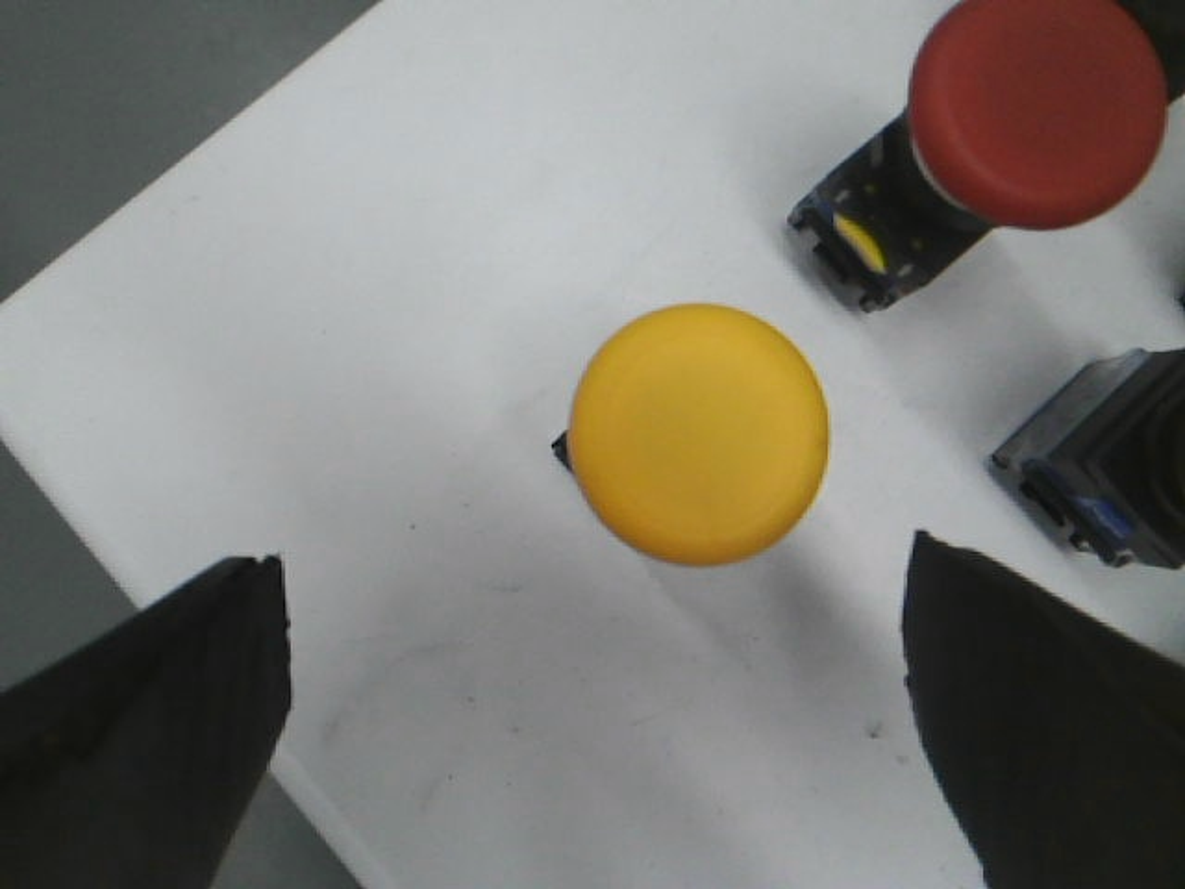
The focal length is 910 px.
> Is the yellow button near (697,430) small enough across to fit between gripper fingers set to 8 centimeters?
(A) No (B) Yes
(B) Yes
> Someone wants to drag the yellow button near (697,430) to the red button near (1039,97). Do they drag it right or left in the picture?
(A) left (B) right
(B) right
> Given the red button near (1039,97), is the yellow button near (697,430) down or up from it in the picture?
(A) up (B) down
(B) down
